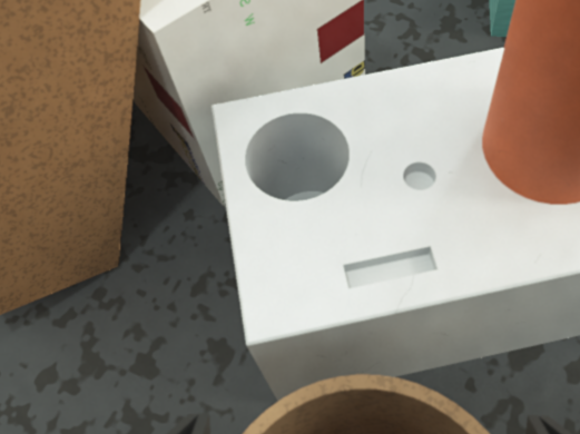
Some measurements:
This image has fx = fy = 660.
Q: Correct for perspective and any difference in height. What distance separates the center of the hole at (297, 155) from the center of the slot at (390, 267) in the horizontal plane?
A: 3.4cm.
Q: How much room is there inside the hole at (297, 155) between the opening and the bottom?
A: 3.7cm.
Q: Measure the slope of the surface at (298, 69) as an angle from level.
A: 90 degrees.
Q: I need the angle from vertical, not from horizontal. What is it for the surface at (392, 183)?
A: 90 degrees.
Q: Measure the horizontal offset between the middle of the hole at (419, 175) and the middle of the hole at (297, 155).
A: 2.8cm.
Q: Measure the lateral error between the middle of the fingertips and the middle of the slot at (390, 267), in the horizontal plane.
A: 3.5cm.
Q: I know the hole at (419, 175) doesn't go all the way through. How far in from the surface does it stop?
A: 0.4cm.
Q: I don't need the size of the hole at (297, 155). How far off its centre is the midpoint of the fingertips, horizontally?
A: 6.3cm.
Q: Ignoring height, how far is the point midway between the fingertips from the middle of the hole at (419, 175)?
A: 5.7cm.
